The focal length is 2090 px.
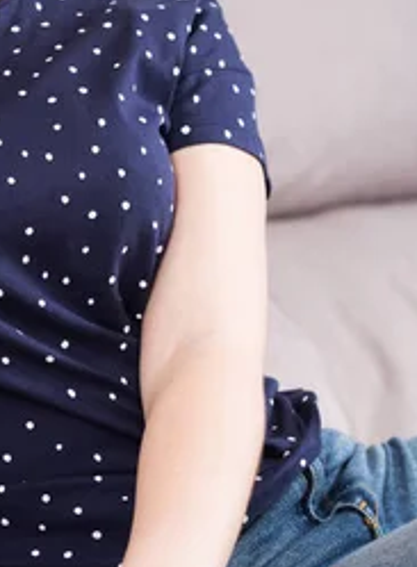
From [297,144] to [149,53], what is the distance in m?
0.55

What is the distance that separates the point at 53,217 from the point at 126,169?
0.06 m

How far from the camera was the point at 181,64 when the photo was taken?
141 centimetres

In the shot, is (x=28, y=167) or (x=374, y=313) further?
(x=374, y=313)

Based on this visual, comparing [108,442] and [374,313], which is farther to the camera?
[374,313]

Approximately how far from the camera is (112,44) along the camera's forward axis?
1.38 meters

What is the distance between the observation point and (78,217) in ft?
4.22

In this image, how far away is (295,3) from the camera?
197cm

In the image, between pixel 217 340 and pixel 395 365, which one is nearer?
pixel 217 340

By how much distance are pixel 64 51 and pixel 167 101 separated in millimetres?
80

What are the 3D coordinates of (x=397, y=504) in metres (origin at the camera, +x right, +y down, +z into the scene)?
(0.12, 0.14, 1.37)

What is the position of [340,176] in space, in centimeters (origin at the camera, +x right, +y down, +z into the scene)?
(12, -10, 197)

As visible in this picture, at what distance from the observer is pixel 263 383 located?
4.51 ft

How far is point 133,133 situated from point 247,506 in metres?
0.25

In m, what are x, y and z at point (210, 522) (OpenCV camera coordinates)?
(0.00, 0.13, 1.19)

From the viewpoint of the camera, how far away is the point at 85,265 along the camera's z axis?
4.23 feet

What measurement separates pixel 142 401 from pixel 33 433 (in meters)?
0.08

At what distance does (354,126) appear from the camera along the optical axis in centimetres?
198

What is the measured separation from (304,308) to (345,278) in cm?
8

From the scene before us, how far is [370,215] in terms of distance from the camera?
200 centimetres

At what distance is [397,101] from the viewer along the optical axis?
203 centimetres
